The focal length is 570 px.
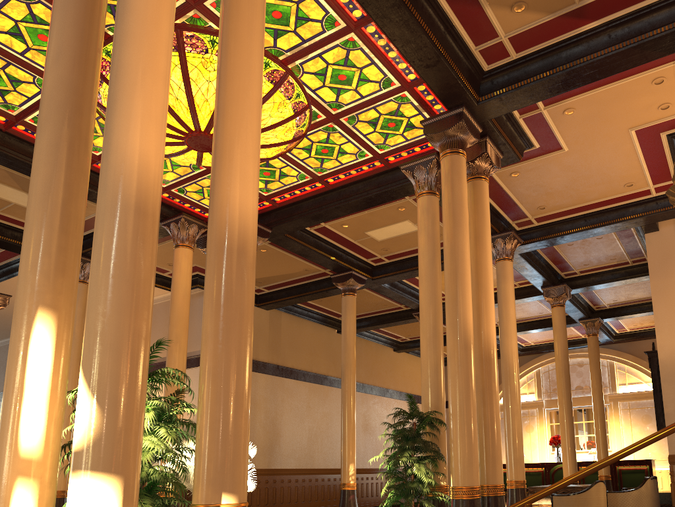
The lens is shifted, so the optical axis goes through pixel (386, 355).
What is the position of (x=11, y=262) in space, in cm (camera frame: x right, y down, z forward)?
(-876, -219, 1349)

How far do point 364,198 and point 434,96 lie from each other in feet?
8.51

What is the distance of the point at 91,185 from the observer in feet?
31.7

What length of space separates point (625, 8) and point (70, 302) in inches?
259

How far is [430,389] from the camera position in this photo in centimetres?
831

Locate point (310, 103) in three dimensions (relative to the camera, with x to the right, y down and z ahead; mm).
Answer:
(-1035, -3460, 7867)

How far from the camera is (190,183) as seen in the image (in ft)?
33.2

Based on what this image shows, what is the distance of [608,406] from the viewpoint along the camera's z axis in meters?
22.4

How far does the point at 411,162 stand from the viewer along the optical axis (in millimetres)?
8978

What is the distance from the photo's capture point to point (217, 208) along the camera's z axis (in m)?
4.05

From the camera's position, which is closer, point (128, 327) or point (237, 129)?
point (128, 327)

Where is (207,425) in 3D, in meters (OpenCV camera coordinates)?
(-1.13, 0.45, 3.73)

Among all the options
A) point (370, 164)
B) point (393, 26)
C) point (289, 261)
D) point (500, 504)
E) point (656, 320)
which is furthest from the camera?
point (289, 261)

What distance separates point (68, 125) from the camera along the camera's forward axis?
3.91 m

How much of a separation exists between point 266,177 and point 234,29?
18.8 ft

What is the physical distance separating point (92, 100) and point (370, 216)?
7770mm

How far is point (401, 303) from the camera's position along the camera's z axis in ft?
54.1

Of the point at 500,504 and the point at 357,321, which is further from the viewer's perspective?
the point at 357,321

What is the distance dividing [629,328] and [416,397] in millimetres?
8620

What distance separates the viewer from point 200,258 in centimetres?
1359

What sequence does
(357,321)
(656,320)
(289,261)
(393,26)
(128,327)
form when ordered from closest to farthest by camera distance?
(128,327) < (393,26) < (656,320) < (289,261) < (357,321)

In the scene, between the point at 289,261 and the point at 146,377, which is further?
the point at 289,261

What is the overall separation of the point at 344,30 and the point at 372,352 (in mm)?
15278
